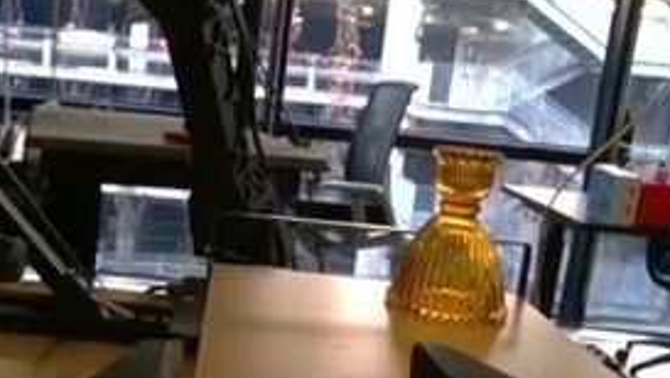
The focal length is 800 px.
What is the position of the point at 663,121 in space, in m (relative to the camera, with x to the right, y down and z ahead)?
(1.471, -0.298, 3.855)

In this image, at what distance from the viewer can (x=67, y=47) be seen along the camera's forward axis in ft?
11.565

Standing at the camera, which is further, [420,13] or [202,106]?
[420,13]

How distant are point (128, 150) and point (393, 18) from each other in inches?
106.22

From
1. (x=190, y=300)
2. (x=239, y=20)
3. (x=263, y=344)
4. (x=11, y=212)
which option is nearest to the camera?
(x=263, y=344)

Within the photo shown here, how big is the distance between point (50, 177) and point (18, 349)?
48.3 cm

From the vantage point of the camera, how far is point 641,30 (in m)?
3.800

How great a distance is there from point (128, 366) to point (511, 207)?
10.902 ft

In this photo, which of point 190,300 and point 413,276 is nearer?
point 413,276

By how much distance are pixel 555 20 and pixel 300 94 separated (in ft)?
3.852

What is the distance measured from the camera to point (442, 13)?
369.8cm

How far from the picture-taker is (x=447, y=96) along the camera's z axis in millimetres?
3722

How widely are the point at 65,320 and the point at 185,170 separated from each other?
0.441 metres

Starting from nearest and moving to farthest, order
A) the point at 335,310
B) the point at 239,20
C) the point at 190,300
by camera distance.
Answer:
the point at 335,310 → the point at 239,20 → the point at 190,300

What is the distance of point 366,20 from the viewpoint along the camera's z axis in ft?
12.059

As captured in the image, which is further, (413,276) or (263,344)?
(413,276)

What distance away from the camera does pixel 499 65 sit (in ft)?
12.237

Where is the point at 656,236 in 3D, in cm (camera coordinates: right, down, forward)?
(91.2, 14.3, 242.2)

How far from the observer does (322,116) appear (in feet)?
12.099

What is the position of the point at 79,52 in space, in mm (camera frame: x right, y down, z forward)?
(-1158, -617, 3527)

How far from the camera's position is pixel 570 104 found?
376.7cm

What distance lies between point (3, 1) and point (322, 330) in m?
3.570

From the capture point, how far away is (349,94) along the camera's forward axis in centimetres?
368.8
